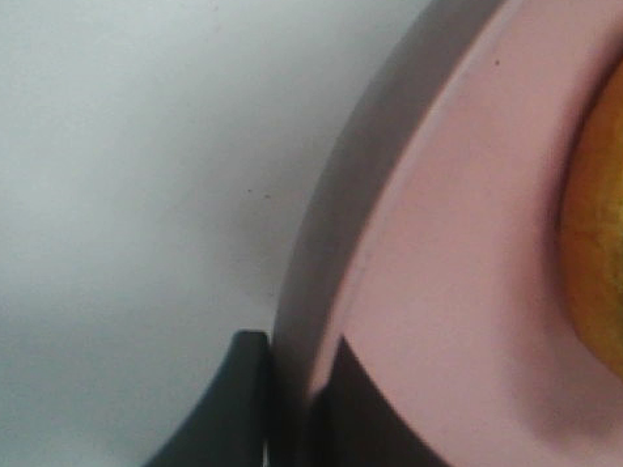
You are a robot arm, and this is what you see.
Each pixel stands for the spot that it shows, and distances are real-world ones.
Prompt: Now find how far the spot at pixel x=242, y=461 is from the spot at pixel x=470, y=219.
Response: 7.3 cm

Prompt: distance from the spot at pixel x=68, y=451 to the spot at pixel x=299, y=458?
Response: 14.5 cm

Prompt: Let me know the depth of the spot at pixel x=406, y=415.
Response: 13.3 cm

